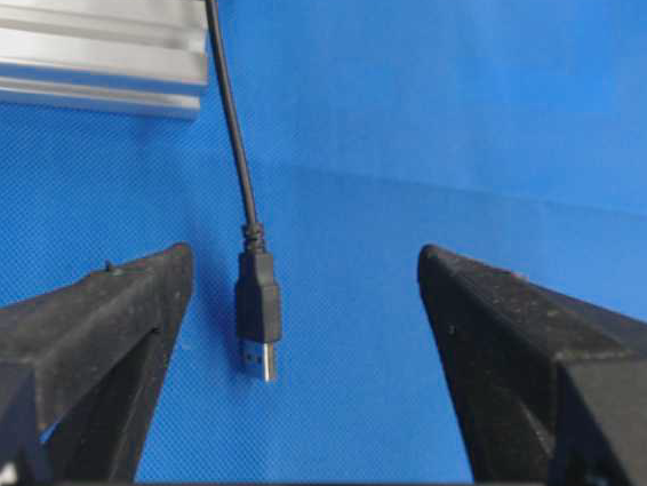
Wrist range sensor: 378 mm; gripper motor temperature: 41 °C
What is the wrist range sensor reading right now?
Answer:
The wrist range sensor reads 378 mm.
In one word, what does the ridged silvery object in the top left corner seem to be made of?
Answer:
Metal
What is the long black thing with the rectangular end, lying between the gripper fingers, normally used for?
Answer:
Connecting electronic devices
How far is the spot at (218, 476) located from the plug at pixel (260, 313)? Give it in cm. Answer in JSON.
Answer:
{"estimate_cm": 5.1}
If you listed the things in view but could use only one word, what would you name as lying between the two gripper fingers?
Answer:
Cable
